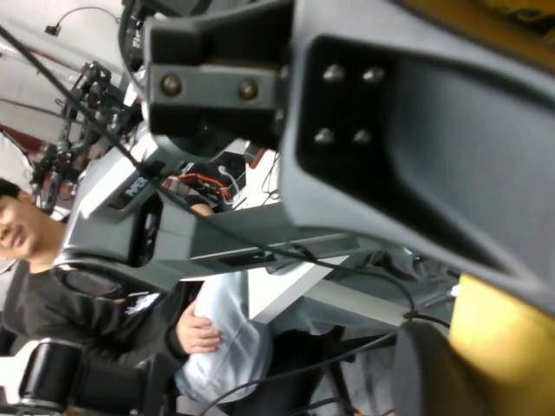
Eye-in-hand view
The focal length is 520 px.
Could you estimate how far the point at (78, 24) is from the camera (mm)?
2403 millimeters
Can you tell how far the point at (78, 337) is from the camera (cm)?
122.4 centimeters
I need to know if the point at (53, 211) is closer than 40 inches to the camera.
No
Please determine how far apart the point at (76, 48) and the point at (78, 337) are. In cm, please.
167.8 centimeters
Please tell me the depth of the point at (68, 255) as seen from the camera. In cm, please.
38.8 centimeters
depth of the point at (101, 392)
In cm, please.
71.2 centimeters
